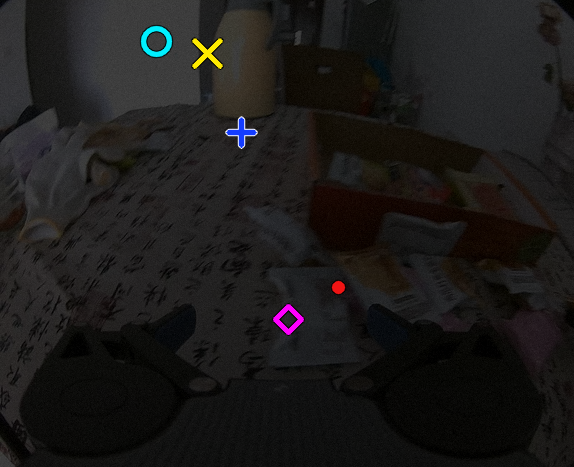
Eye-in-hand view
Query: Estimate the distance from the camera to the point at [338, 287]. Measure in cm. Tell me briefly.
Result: Its depth is about 20.1cm.
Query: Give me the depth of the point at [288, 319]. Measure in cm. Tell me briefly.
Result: Depth: 18.2cm.
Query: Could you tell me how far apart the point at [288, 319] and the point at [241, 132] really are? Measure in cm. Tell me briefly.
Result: Around 39.1cm.
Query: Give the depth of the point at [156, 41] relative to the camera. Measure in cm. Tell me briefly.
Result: Estimated at 196.3cm.
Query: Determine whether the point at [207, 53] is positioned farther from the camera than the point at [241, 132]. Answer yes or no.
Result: yes
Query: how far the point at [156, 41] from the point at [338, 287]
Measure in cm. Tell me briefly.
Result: 303.4cm
